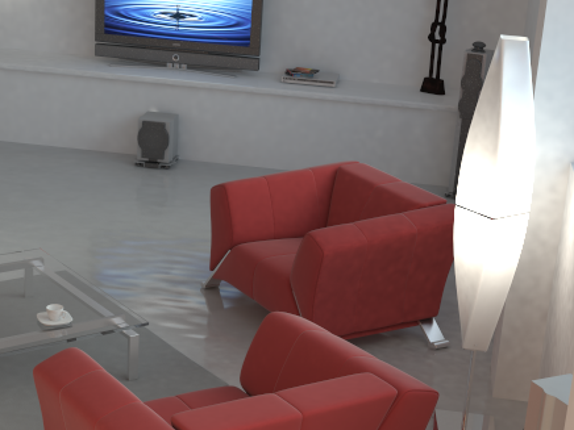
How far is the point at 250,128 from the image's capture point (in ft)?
30.3

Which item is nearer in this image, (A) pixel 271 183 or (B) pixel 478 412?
(B) pixel 478 412

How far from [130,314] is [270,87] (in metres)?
3.91

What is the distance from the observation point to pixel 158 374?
561 centimetres

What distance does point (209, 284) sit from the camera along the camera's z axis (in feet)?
22.0

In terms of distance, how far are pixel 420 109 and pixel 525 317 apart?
148 inches

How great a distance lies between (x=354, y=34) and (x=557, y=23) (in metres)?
4.53

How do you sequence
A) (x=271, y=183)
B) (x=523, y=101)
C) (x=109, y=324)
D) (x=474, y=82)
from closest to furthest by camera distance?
(x=523, y=101) < (x=109, y=324) < (x=271, y=183) < (x=474, y=82)

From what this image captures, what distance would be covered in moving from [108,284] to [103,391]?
9.32ft

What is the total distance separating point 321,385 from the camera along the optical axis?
395 centimetres

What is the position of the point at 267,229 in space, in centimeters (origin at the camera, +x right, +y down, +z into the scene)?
(-11, 8, 646)

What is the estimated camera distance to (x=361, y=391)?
12.9 feet

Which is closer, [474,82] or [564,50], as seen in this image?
[564,50]

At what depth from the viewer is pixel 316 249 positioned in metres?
5.64

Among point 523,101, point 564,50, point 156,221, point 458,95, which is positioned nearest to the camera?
point 523,101

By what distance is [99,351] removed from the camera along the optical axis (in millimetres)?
5796

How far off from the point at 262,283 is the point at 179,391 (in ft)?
2.81

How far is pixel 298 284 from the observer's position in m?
5.79

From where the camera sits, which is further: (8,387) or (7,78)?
(7,78)

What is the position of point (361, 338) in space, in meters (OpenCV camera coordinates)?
(0.40, 0.66, 6.19)

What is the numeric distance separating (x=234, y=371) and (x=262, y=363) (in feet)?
3.75

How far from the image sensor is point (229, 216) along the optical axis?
636cm

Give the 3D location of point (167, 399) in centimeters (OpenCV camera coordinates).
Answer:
(-46, 72, 452)
